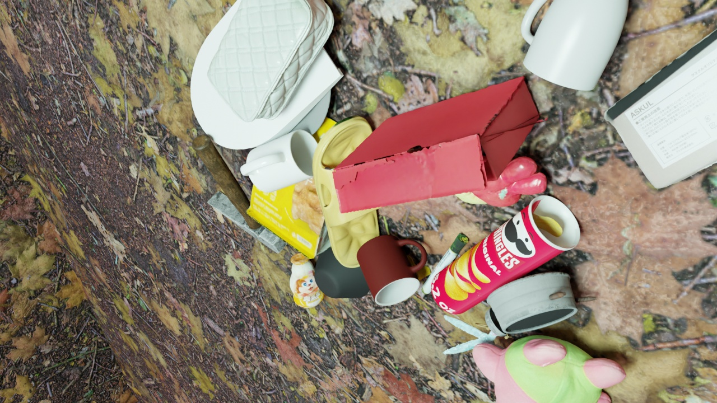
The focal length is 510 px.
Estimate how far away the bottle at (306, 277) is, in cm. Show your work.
Opposite edges: (293, 255), (312, 307)
Actual size parallel to the image plane: about 10.9 cm
Apparent size = sqrt((312 - 293)^2 + (307 - 255)^2) = 55 px
Distance = focal length * actual size / apparent size = 510 * 10.9 / 55 = 101.1 cm
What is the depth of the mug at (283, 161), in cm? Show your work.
Opposite edges: (242, 174), (317, 142)
Actual size parallel to the image plane: about 12.2 cm
Apparent size = sqrt((317 - 242)^2 + (174 - 142)^2) = 82 px
Distance = focal length * actual size / apparent size = 510 * 12.2 / 82 = 75.9 cm
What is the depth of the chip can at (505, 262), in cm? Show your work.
Opposite edges: (431, 294), (572, 212)
Actual size parallel to the image plane: about 21.0 cm
Apparent size = sqrt((572 - 431)^2 + (294 - 212)^2) = 163 px
Distance = focal length * actual size / apparent size = 510 * 21.0 / 163 = 65.7 cm
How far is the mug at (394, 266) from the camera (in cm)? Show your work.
Opposite edges: (389, 235), (389, 305)
Actual size parallel to the image plane: about 10.8 cm
Apparent size = 305 - 235 = 70 px
Distance = focal length * actual size / apparent size = 510 * 10.8 / 70 = 78.7 cm
